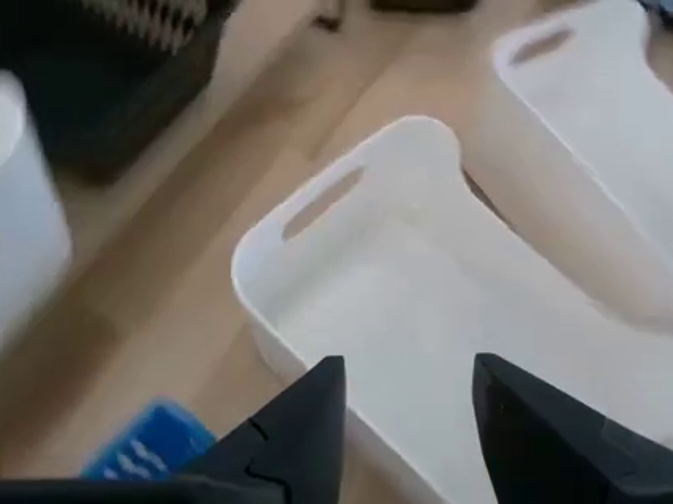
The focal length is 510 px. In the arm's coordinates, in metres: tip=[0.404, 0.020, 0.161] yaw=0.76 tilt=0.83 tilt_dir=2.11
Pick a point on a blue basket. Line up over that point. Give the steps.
Blue basket: at (150, 449)
Spot straight below the gripper: (309, 470)
Gap right in the image ≈ -0.071 m
Gap up in the image ≈ 0.002 m
Image right, in the arm's axes = (cos(yaw), sin(yaw)) = (cos(0.76), sin(0.76)) = (0.725, 0.689)
Image up, in the arm's axes = (-sin(yaw), cos(yaw)) = (-0.689, 0.725)
Move = gap right * image right + gap up * image up = -0.071 * (0.725, 0.689) + 0.002 * (-0.689, 0.725) = (-0.053, -0.047) m
Target = tip + move = (0.404, 0.020) + (-0.053, -0.047) = (0.351, -0.027) m
Length of the move = sqrt((-0.053)^2 + (-0.047)^2) = 0.071 m
Lined up before moving (within 0.02 m)? 0.071 >= 0.02, so no
